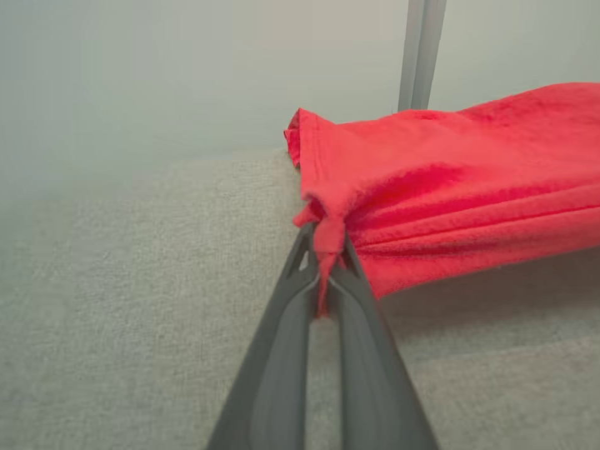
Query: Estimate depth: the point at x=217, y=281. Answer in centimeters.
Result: Around 18.4 centimeters.
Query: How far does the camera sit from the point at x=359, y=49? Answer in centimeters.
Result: Around 52.7 centimeters.
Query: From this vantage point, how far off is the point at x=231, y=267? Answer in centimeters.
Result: Around 19.1 centimeters.
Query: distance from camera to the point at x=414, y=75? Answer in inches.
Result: The camera is 22.7 inches from the point at x=414, y=75.
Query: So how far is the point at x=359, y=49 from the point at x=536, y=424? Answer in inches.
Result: Roughly 22.5 inches in a straight line.
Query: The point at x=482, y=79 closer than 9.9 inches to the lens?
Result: Nope.
